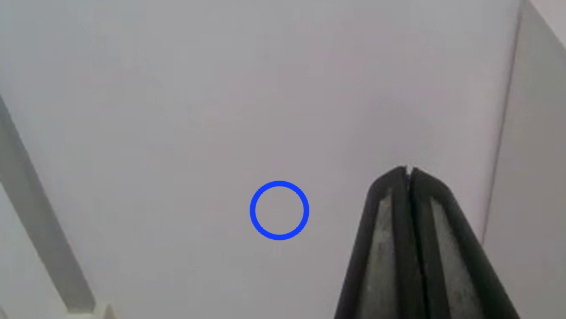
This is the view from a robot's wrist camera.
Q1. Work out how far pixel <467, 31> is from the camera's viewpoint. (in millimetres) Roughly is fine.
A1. 535 mm

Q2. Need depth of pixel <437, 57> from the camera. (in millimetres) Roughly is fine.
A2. 550 mm

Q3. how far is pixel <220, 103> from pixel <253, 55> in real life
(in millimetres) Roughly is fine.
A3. 63 mm

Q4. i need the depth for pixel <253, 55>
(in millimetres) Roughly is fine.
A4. 565 mm

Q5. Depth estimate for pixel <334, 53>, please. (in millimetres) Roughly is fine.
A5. 558 mm

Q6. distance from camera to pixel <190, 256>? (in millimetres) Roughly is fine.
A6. 709 mm

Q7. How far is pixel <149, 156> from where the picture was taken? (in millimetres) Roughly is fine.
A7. 635 mm

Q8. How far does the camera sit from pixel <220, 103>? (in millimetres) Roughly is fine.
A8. 595 mm

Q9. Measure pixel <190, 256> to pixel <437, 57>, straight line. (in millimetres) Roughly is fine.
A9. 384 mm

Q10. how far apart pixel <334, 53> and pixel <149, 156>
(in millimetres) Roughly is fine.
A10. 233 mm

